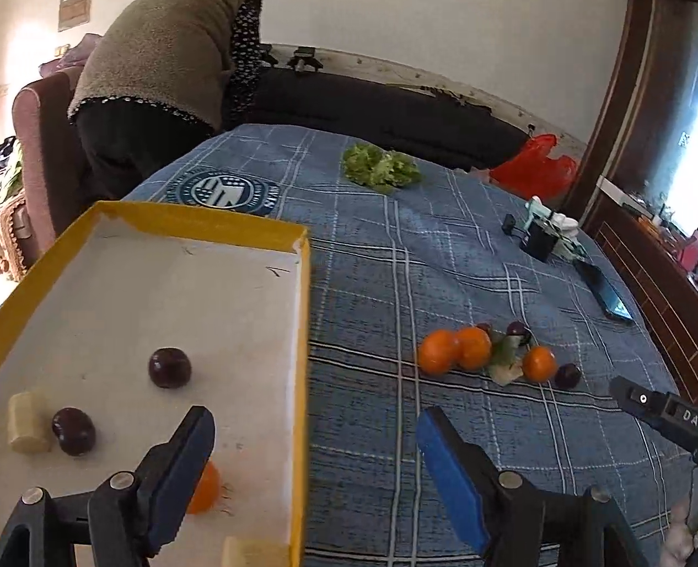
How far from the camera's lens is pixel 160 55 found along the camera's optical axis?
1.849 feet

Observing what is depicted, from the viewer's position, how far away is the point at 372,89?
1420 mm

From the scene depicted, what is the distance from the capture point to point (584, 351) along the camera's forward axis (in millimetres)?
334

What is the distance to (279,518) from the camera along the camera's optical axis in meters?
0.153

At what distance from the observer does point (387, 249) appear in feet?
1.278

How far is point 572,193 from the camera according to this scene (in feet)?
4.913

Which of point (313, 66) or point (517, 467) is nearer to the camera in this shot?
point (517, 467)

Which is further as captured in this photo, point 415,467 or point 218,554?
point 415,467

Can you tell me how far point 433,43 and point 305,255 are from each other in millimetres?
1694

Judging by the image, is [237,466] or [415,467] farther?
[415,467]

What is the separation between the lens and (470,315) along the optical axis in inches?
13.52

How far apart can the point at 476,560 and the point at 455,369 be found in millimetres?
162

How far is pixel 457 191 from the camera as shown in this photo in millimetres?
641

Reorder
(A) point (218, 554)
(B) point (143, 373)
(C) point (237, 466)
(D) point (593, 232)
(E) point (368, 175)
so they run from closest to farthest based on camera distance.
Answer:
1. (A) point (218, 554)
2. (C) point (237, 466)
3. (B) point (143, 373)
4. (E) point (368, 175)
5. (D) point (593, 232)

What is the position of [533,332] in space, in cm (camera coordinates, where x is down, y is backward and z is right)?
(5.2, -35.4, 21.9)

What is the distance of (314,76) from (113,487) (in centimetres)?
170.8

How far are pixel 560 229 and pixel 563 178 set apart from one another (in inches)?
32.79

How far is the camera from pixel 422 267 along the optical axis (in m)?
0.375

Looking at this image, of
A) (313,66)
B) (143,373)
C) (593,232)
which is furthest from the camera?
(313,66)

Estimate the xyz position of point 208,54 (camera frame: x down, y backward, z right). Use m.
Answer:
(-0.588, -0.654, -0.327)

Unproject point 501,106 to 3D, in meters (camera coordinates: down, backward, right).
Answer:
(-0.962, -1.509, 0.828)

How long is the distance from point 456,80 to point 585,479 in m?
1.798

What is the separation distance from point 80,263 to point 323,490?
0.290 metres
